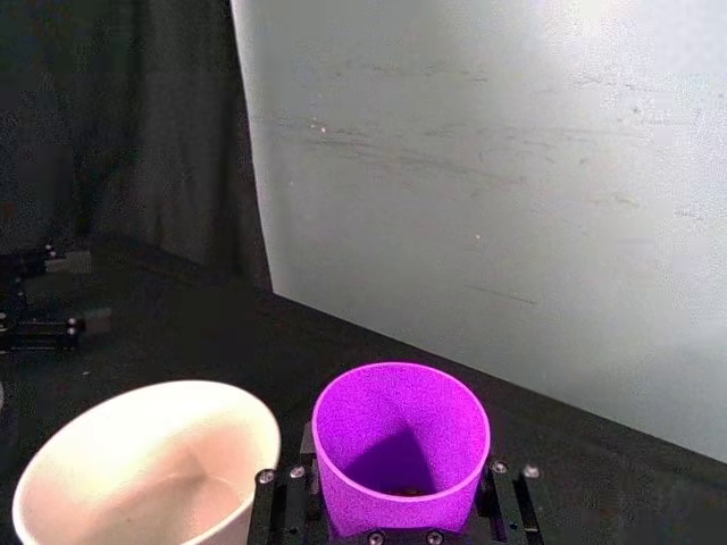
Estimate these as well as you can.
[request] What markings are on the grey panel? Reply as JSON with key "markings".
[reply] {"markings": "scratches and scuffs"}
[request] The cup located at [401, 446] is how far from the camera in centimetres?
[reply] 16.3
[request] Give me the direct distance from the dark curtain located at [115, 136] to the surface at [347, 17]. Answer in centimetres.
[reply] 46.6
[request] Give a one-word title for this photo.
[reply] Containers
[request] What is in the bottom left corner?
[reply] It is a white, open-topped bowl or container.
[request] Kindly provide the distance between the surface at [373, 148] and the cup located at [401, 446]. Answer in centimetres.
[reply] 69.0
